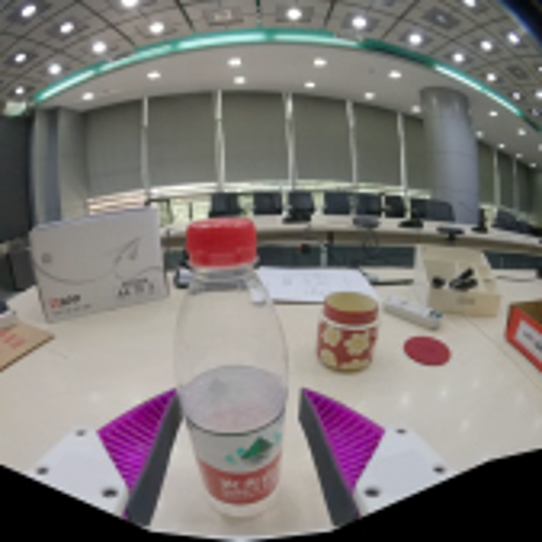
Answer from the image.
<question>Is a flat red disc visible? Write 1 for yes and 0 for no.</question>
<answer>1</answer>
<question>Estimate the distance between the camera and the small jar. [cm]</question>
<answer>around 34.7 centimetres</answer>
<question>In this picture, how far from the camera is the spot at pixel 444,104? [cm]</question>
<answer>around 321.0 centimetres</answer>
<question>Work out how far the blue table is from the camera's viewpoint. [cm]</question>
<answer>No blue table in view, so I can't say.</answer>
